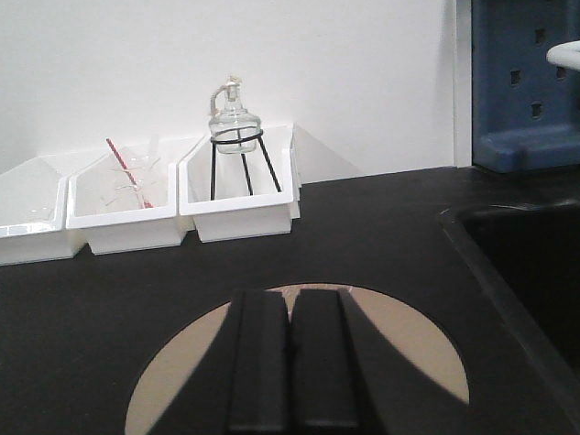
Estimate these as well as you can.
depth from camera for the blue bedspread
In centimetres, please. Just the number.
Not visible.
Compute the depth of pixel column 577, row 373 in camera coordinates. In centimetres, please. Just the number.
34.4
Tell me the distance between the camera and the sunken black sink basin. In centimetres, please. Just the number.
62.2
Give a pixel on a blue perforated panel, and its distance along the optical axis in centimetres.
column 525, row 79, 71.0 cm
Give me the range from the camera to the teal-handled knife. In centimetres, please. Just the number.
Not in view.
